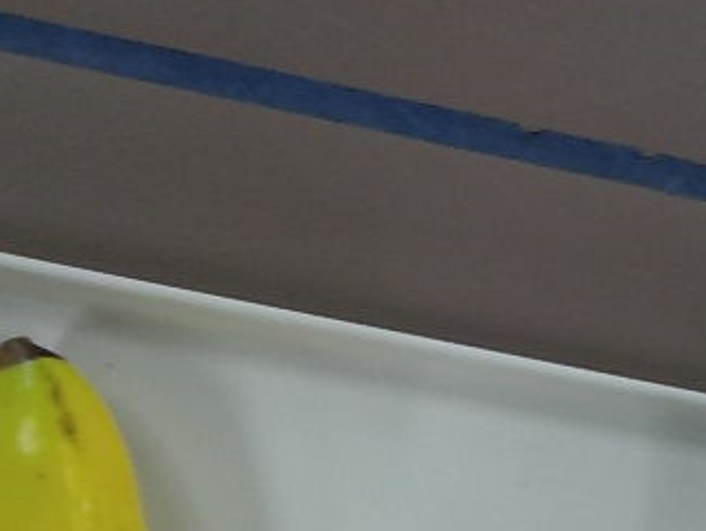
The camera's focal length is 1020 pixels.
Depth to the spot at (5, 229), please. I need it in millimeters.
around 251 millimeters

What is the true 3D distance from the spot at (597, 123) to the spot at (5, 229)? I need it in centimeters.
around 14.3 centimeters

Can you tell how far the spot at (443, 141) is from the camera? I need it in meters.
around 0.249 meters

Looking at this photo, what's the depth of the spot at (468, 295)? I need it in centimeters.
around 24.2 centimeters

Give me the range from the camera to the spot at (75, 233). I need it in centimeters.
around 25.0 centimeters

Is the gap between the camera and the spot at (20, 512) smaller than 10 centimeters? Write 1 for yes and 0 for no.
0

